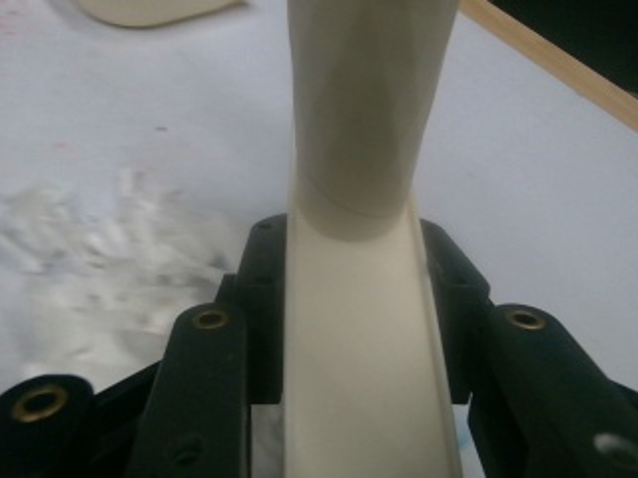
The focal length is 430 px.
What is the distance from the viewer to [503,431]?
0.07m

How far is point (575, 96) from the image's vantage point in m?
0.31

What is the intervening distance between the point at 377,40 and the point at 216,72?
195 millimetres

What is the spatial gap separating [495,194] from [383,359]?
0.18 meters

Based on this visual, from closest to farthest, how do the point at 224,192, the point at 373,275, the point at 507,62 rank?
the point at 373,275, the point at 224,192, the point at 507,62

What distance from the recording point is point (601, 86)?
363mm

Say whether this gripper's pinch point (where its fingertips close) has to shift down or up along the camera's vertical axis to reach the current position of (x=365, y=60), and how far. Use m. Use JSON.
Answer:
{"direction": "up", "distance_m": 0.033}

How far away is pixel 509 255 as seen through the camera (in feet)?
0.68

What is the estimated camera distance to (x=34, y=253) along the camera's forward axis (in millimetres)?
152

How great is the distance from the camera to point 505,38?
361 millimetres

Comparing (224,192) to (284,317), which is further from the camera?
(224,192)

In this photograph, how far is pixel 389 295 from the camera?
83mm

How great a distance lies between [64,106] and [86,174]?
0.143 ft

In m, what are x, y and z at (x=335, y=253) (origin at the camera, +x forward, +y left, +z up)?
(0.089, -0.003, -0.003)

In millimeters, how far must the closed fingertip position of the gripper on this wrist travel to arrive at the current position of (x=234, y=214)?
84

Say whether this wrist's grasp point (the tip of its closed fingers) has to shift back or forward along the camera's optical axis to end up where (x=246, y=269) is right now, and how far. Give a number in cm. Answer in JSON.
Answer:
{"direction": "back", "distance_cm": 2.7}

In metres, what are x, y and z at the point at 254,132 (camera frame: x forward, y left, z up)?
(0.216, 0.032, 0.053)

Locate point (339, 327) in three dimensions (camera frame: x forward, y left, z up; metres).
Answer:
(0.079, -0.004, -0.016)

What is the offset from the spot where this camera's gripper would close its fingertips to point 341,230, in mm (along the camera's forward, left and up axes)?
(-22, 1, 8)

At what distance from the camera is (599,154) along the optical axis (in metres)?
0.28

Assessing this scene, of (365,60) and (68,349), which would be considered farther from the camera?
(68,349)

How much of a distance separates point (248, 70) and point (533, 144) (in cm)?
17.6

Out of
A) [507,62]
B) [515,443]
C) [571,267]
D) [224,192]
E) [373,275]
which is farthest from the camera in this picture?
[507,62]

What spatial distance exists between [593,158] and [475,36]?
0.425ft

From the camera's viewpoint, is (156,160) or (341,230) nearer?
(341,230)

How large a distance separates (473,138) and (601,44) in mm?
1485

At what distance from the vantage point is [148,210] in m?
0.17
